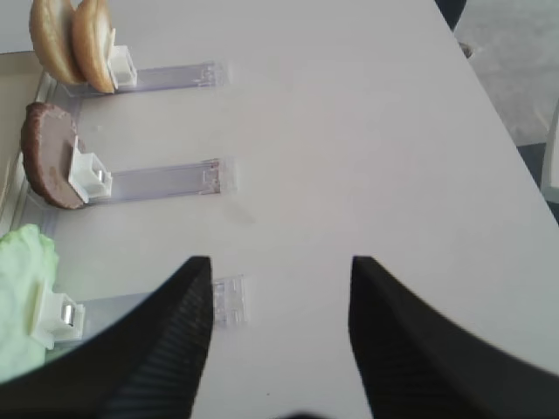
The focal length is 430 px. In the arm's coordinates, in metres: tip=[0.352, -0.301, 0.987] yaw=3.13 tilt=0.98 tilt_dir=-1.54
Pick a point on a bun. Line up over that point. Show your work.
Bun: at (51, 17)
Where the gripper would land: (294, 403)
Gap right in the picture ≈ -0.213 m
Gap up in the picture ≈ 0.302 m
Picture right, in the arm's axes = (cos(yaw), sin(yaw)) = (cos(3.13), sin(3.13)) = (-1.000, 0.012)
Picture up, in the arm's axes = (-sin(yaw), cos(yaw)) = (-0.012, -1.000)
Move = gap right · picture right + gap up · picture up = -0.213 · (-1.000, 0.012) + 0.302 · (-0.012, -1.000) = (0.209, -0.305) m
Target = tip + move = (0.352, -0.301) + (0.209, -0.305) = (0.561, -0.606) m
Length of the move = √(0.209² + (-0.305)²) = 0.370 m
Already lined up (within 0.02 m)? 0.370 ≥ 0.02, so no
